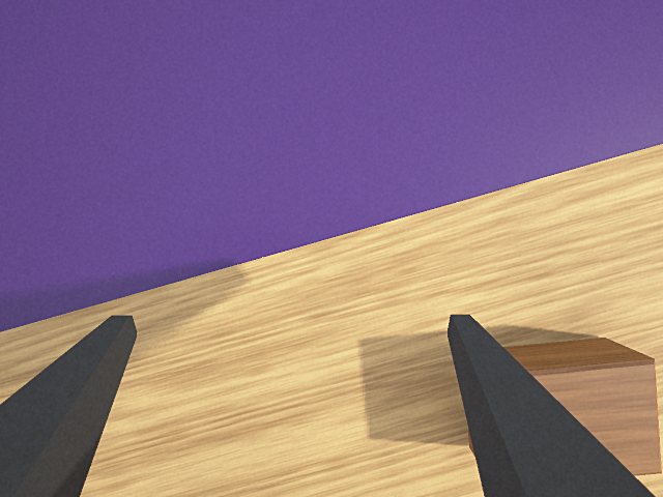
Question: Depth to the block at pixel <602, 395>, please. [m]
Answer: 0.166 metres

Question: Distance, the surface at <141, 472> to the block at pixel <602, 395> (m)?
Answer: 0.179 metres

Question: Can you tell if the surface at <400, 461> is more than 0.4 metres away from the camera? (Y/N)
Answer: N

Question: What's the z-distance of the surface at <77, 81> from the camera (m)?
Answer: 0.194 metres

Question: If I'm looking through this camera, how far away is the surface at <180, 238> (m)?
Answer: 0.197 metres

